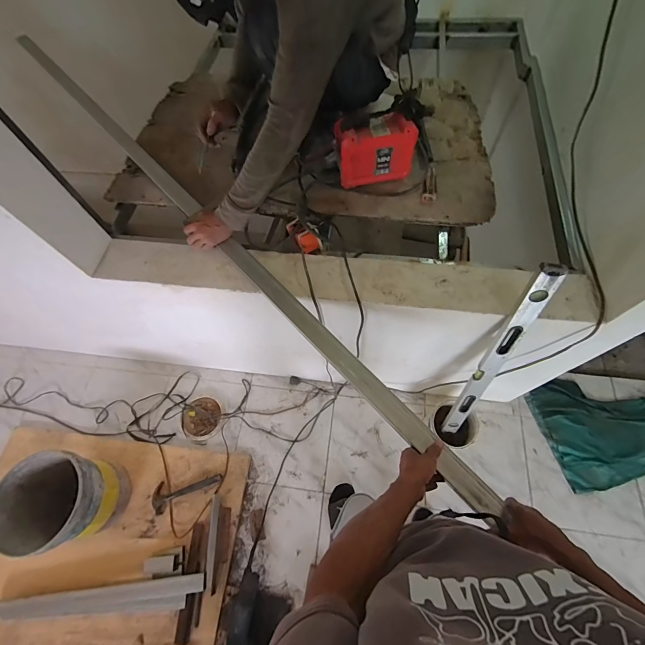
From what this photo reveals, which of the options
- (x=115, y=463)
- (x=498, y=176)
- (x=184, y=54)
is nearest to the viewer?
(x=115, y=463)

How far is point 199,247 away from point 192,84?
811 mm

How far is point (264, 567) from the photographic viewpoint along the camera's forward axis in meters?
1.194

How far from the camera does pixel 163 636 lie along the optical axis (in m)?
1.125

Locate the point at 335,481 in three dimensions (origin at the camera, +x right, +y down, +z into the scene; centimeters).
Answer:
(5.2, 63.3, 131.6)

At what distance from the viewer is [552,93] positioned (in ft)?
3.599

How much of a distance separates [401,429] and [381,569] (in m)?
0.309

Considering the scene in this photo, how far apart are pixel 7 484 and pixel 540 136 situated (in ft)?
6.939

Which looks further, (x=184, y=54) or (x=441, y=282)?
(x=184, y=54)

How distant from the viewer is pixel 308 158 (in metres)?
1.050

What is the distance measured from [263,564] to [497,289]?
3.994 ft

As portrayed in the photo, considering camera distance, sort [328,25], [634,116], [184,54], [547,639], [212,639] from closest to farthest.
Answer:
[547,639] < [328,25] < [634,116] < [212,639] < [184,54]

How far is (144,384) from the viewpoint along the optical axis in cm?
153.3

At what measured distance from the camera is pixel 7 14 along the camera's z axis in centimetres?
163.2

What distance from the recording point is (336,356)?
2.450 ft

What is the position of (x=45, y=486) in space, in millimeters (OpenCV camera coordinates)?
(-944, 559, 1124)

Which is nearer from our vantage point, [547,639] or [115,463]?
[547,639]

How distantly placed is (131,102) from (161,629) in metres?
2.717

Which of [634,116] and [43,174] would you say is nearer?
[43,174]

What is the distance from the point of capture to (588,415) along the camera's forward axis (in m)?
1.346

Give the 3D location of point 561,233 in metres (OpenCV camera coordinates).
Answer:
(0.672, -0.249, 0.926)

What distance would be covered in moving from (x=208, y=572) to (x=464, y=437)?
1.055 meters

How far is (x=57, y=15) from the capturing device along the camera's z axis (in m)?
1.748
